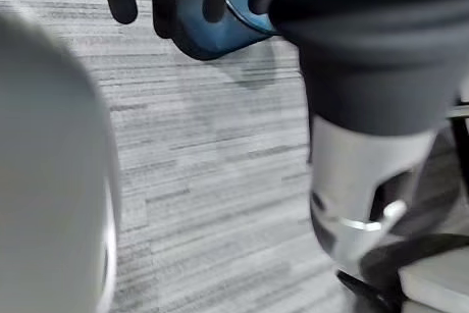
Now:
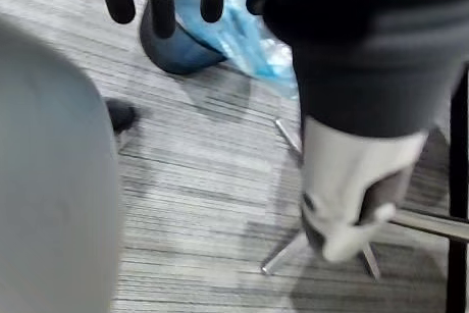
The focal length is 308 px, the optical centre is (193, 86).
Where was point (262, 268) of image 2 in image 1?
hidden
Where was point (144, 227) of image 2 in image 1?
[232, 195]
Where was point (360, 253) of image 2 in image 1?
hidden
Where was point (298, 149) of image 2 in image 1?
hidden
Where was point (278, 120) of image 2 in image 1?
hidden
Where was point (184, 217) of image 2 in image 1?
[258, 176]
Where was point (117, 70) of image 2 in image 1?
[166, 74]
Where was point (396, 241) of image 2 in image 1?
hidden
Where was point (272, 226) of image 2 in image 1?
hidden
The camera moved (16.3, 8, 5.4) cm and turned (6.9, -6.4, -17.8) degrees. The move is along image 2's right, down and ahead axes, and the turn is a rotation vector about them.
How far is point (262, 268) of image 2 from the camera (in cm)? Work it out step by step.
Match in image 1: hidden, so can't triangulate
Depth ≈ 65.5 cm
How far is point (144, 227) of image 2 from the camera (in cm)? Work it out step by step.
Match in image 1: (232, 195)
Lens distortion: small
With the camera's turn undone = (232, 195) rotated by (-6.9, 6.4, 17.8) degrees = (226, 253)
Parallax in x = 226 - 144 = 82 px
Pixels from centre = 226 - 193 = 33 px
Depth = (focal length * move right - pixels from centre * move ahead) / parallax = (308 * 16.3 - 33 * 5.4) / 82 = (5020.4 - 178.2) / 82 = 4842.2 / 82 = 59.1 cm
